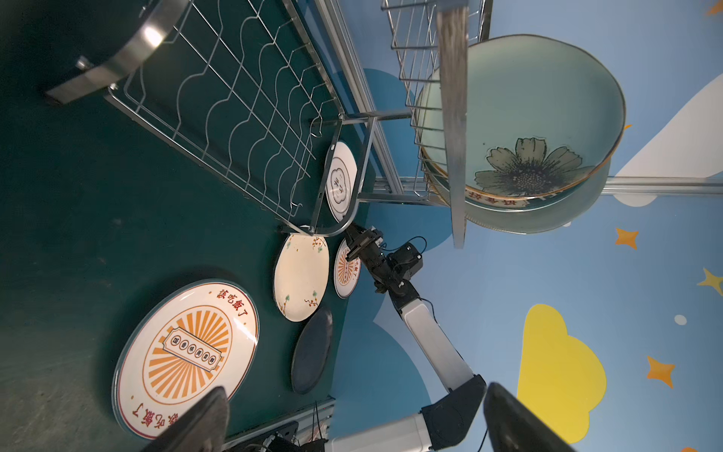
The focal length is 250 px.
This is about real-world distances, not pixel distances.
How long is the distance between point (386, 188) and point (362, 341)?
0.468 metres

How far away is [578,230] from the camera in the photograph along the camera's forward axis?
678mm

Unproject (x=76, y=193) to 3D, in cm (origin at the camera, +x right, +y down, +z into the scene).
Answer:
(-25.7, -4.3, 23.2)

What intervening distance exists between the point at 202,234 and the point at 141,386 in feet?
0.584

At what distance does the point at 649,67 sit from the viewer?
43.6 cm

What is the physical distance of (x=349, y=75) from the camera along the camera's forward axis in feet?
1.627

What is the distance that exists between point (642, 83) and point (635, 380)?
0.589 m

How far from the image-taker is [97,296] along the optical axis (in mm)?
253

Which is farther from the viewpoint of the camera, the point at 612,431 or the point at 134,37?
the point at 612,431

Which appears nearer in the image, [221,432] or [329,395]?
[221,432]

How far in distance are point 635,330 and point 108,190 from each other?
99.8cm

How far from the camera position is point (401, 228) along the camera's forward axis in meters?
0.844

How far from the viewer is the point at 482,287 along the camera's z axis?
0.726 m

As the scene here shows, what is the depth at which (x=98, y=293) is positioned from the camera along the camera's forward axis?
25.4cm

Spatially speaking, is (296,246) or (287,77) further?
(296,246)

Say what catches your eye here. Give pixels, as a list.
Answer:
- pale green flower-printed plate [528, 117]

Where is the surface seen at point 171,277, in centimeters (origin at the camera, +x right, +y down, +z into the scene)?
(-23.2, 4.0, 31.7)

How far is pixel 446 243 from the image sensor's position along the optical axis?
0.786 metres
